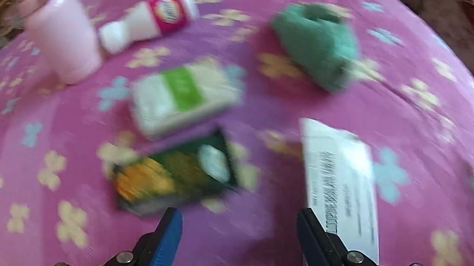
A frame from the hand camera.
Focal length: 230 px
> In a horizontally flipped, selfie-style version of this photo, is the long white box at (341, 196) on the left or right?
left
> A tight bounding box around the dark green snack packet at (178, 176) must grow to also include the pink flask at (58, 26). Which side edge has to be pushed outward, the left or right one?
left
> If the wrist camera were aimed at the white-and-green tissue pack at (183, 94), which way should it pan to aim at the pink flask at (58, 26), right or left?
left
